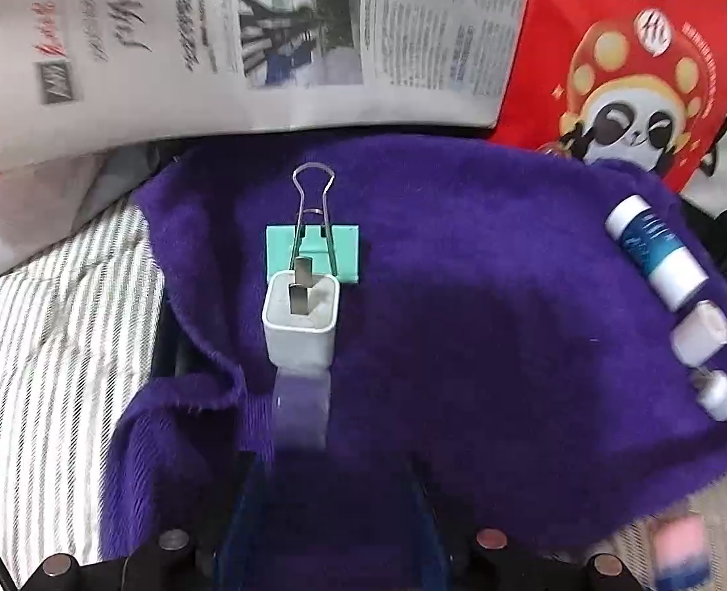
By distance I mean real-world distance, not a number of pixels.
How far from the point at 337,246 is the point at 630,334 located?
16.8 cm

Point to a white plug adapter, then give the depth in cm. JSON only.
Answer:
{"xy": [301, 325], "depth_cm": 13.6}

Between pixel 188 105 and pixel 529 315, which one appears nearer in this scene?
pixel 188 105

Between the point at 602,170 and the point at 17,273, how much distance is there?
39.1 cm

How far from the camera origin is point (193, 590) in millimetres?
56

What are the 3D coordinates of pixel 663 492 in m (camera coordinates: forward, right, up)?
(0.134, 0.146, -0.084)

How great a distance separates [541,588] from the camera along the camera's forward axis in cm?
5.4

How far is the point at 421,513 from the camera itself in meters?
0.087

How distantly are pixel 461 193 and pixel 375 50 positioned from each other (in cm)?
9.7

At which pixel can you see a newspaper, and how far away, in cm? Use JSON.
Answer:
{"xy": [272, 16], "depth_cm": 15.2}

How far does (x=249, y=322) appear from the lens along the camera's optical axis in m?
0.164

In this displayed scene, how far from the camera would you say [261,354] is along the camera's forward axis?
0.156m

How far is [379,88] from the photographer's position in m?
0.192

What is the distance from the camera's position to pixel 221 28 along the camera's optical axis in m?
0.145

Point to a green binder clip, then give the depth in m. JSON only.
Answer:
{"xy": [313, 243], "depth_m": 0.176}

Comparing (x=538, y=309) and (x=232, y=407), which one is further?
(x=538, y=309)

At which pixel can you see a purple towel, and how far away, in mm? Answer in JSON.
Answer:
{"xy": [469, 332], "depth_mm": 177}

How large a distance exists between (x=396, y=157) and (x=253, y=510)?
0.189m

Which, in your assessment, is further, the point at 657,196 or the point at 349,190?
the point at 657,196

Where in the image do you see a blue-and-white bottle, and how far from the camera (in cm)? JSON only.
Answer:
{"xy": [655, 250], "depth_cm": 20.5}

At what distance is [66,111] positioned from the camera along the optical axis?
95mm

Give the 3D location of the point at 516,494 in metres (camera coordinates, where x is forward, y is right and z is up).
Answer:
(0.133, 0.061, -0.073)
